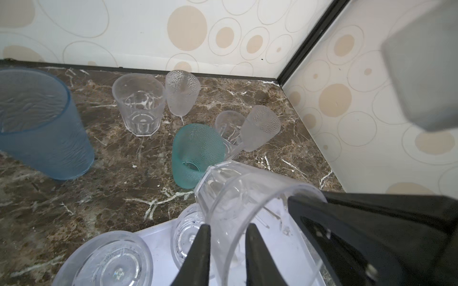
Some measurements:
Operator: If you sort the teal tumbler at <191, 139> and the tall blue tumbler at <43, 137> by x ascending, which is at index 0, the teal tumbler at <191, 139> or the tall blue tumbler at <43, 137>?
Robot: the tall blue tumbler
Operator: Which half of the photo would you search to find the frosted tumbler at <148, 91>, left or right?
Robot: left
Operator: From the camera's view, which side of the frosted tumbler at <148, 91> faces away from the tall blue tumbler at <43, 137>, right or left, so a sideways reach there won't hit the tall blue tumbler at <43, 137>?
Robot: right
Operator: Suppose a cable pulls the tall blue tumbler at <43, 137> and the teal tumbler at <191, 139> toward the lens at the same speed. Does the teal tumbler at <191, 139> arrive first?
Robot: no
